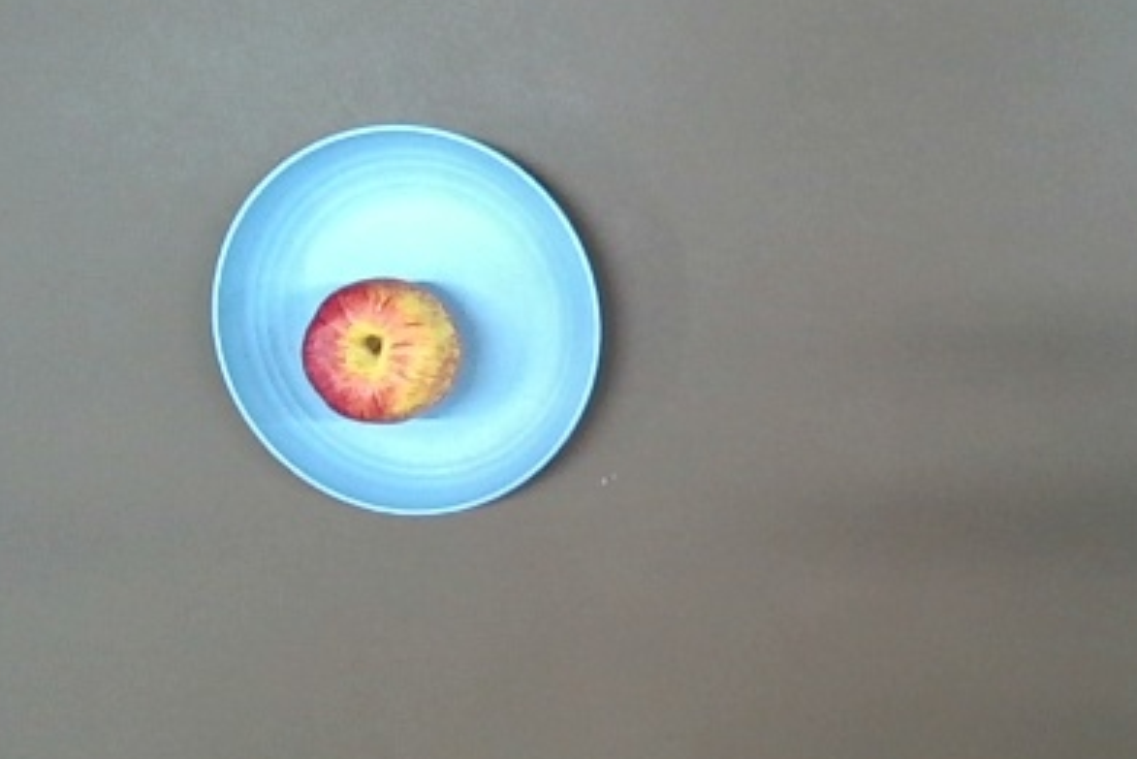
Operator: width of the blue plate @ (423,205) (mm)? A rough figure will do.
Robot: Probably around 199 mm.
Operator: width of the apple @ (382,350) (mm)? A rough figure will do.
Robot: Probably around 73 mm.
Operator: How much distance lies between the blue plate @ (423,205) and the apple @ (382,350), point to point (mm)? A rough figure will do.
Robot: Around 90 mm, point to point.
